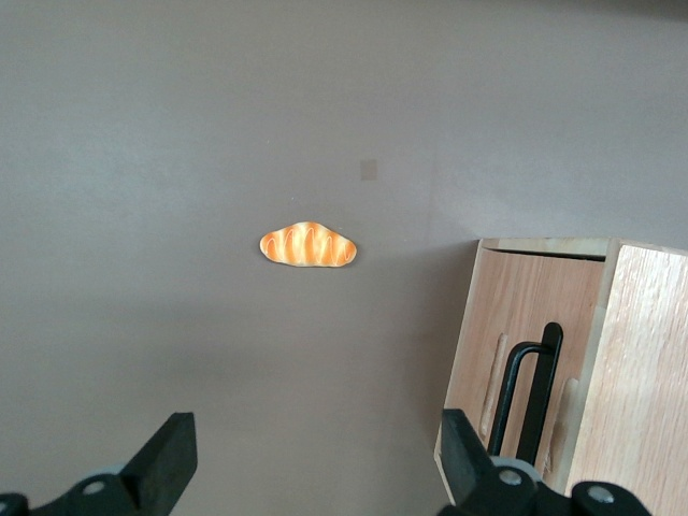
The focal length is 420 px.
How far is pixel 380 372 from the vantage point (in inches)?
24.68

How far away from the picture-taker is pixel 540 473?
0.34m

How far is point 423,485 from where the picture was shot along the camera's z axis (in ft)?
2.09

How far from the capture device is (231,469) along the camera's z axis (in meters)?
0.64

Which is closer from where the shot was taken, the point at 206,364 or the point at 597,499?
the point at 597,499

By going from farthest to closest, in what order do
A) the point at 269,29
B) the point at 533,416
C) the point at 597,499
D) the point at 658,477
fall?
the point at 269,29, the point at 533,416, the point at 658,477, the point at 597,499

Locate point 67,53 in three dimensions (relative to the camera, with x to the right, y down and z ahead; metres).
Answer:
(-0.407, -0.307, 0.602)

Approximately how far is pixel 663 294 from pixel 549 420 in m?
0.13

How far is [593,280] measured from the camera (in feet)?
1.04

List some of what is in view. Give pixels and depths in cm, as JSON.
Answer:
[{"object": "roll", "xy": [307, 245], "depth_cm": 58.0}]

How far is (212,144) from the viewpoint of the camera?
60.9 cm

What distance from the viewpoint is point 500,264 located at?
20.47 inches

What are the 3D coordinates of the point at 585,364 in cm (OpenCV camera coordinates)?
(17.4, 7.3, 30.2)

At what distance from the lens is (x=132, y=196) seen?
24.19 inches

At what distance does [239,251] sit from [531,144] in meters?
0.46

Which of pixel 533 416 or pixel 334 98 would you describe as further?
pixel 334 98

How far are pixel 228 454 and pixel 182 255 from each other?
31.1 cm

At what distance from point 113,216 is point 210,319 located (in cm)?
21.0
